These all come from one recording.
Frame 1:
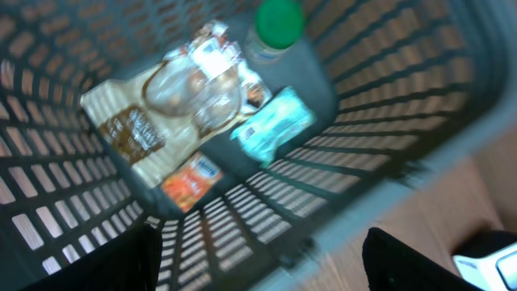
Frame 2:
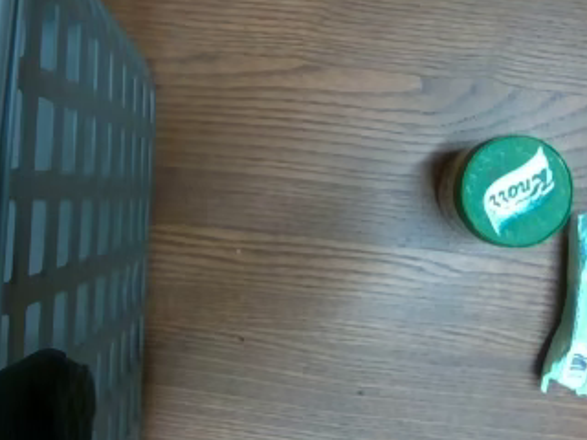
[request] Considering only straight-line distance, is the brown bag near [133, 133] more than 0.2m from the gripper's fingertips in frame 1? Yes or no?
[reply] yes
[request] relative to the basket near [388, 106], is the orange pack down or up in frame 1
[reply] down
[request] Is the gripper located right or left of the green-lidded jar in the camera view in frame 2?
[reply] left
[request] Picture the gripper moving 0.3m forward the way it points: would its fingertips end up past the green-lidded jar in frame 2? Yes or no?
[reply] yes
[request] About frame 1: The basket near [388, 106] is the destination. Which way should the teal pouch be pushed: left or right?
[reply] right
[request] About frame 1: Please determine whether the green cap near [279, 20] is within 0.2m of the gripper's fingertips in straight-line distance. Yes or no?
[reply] no
